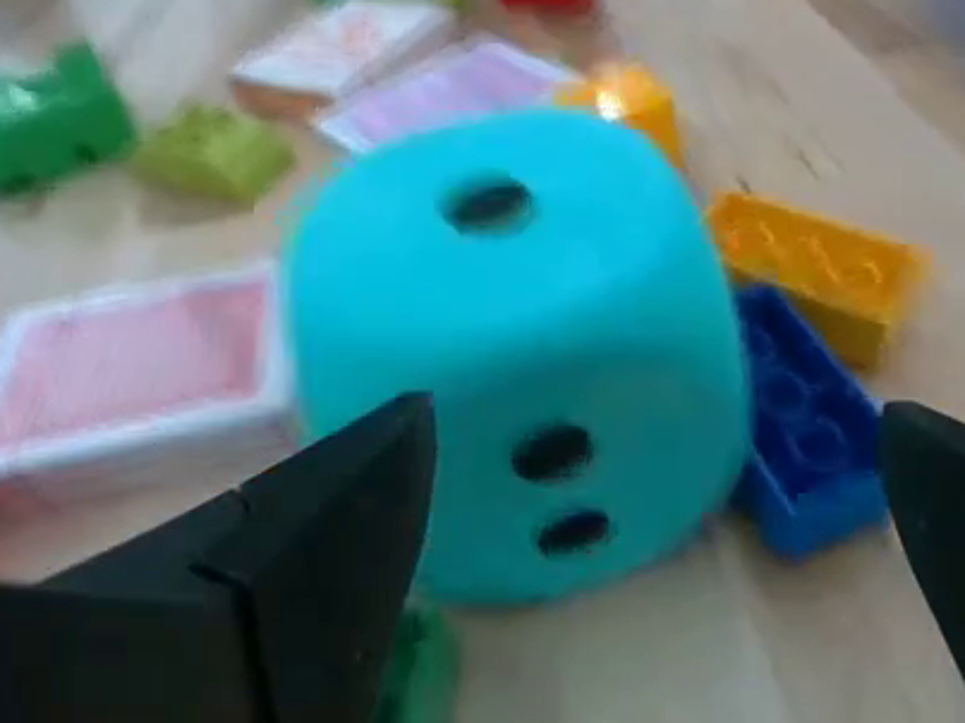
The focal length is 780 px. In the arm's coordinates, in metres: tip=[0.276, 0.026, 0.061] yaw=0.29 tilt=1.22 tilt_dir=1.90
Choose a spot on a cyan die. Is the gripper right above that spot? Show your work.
Cyan die: pixel (504, 278)
Where the gripper would land: (680, 670)
Gap right in the picture: about -0.024 m
Gap up in the picture: about 0.028 m
Picture right, in the arm's axes = (cos(yaw), sin(yaw)) = (cos(0.29), sin(0.29)) = (0.958, 0.286)
Picture up, in the arm's axes = (-sin(yaw), cos(yaw)) = (-0.286, 0.958)
Move = gap right * picture right + gap up * picture up = -0.024 * (0.958, 0.286) + 0.028 * (-0.286, 0.958) = (-0.031, 0.020) m
Target = tip + move = (0.276, 0.026) + (-0.031, 0.020) = (0.245, 0.046) m
Length of the move = sqrt((-0.031)^2 + 0.020^2) = 0.037 m
Lined up (within 0.02 m)? 0.037 >= 0.02, so no
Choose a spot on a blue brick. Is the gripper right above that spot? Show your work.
Blue brick: pixel (812, 491)
Where the gripper would land: (680, 670)
Gap right in the picture: about 0.031 m
Gap up in the picture: about 0.028 m
Picture right, in the arm's axes = (cos(yaw), sin(yaw)) = (cos(0.29), sin(0.29)) = (0.958, 0.286)
Picture up, in the arm's axes = (-sin(yaw), cos(yaw)) = (-0.286, 0.958)
Move = gap right * picture right + gap up * picture up = 0.031 * (0.958, 0.286) + 0.028 * (-0.286, 0.958) = (0.022, 0.036) m
Target = tip + move = (0.276, 0.026) + (0.022, 0.036) = (0.298, 0.062) m
Length of the move = sqrt(0.022^2 + 0.036^2) = 0.042 m
Lined up (within 0.02 m)? 0.042 >= 0.02, so no
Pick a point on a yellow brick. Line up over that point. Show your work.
Yellow brick: pixel (851, 276)
Where the gripper would land: (680, 670)
Gap right in the picture: about 0.055 m
Gap up in the picture: about 0.094 m
Picture right, in the arm's axes = (cos(yaw), sin(yaw)) = (cos(0.29), sin(0.29)) = (0.958, 0.286)
Picture up, in the arm's axes = (-sin(yaw), cos(yaw)) = (-0.286, 0.958)
Move = gap right * picture right + gap up * picture up = 0.055 * (0.958, 0.286) + 0.094 * (-0.286, 0.958) = (0.026, 0.106) m
Target = tip + move = (0.276, 0.026) + (0.026, 0.106) = (0.302, 0.132) m
Length of the move = sqrt(0.026^2 + 0.106^2) = 0.109 m
Already lined up (within 0.02 m)? 0.109 >= 0.02, so no
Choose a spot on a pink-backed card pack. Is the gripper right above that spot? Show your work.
Pink-backed card pack: pixel (132, 391)
Where the gripper would land: (680, 670)
Gap right in the picture: about -0.138 m
Gap up in the picture: about 0.067 m
Picture right, in the arm's axes = (cos(yaw), sin(yaw)) = (cos(0.29), sin(0.29)) = (0.958, 0.286)
Picture up, in the arm's axes = (-sin(yaw), cos(yaw)) = (-0.286, 0.958)
Move = gap right * picture right + gap up * picture up = -0.138 * (0.958, 0.286) + 0.067 * (-0.286, 0.958) = (-0.151, 0.025) m
Target = tip + move = (0.276, 0.026) + (-0.151, 0.025) = (0.125, 0.051) m
Length of the move = sqrt((-0.151)^2 + 0.025^2) = 0.153 m
Lined up (within 0.02 m)? 0.153 >= 0.02, so no
